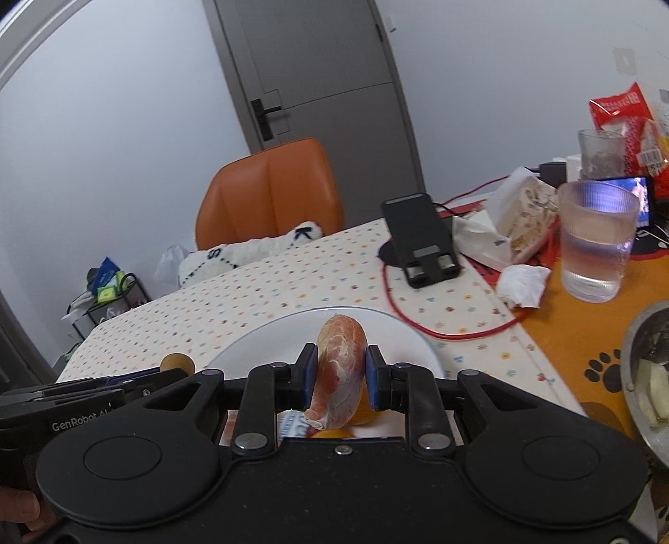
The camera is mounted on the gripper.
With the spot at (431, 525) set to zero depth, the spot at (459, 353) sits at 20 cm.
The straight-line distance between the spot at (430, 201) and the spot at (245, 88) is 146 cm.
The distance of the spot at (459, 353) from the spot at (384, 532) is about 22 cm.
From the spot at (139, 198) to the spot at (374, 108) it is 143 cm.
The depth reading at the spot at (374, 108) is 151 cm.
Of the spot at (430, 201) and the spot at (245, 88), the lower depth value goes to the spot at (430, 201).
